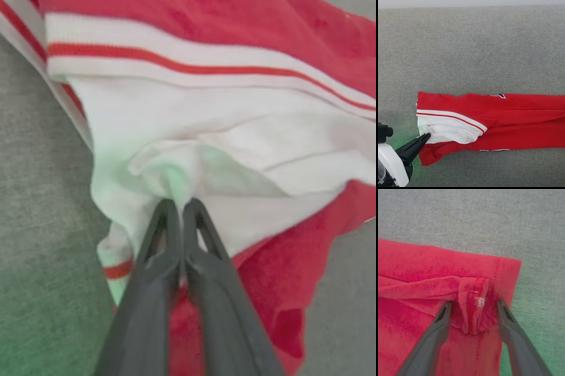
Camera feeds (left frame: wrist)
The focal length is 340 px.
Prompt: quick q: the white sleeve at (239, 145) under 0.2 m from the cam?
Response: Yep

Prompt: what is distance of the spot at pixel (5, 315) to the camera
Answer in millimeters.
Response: 103 mm

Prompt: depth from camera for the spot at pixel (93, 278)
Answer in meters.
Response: 0.117 m

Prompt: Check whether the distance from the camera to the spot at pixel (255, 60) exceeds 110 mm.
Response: Yep

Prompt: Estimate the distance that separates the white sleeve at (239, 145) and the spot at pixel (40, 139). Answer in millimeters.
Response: 73 mm

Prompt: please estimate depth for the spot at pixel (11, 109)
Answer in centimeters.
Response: 11.6 cm

